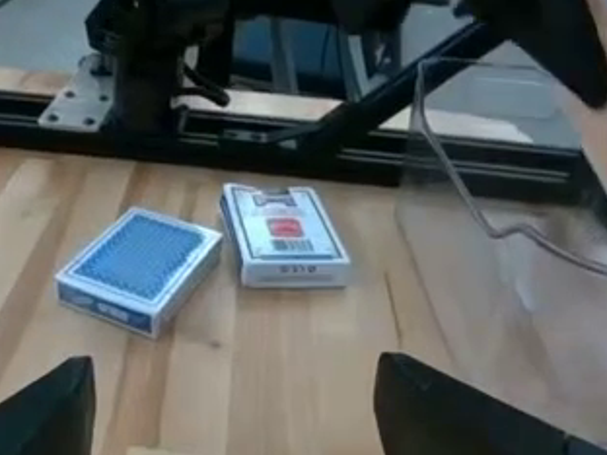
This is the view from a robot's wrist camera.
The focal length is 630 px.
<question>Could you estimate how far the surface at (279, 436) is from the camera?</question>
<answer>29.1 centimeters</answer>
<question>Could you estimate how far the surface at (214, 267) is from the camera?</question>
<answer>39.5 centimeters</answer>
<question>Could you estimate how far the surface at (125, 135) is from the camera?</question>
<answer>48.8 centimeters</answer>
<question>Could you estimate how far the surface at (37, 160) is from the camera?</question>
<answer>47.2 centimeters</answer>
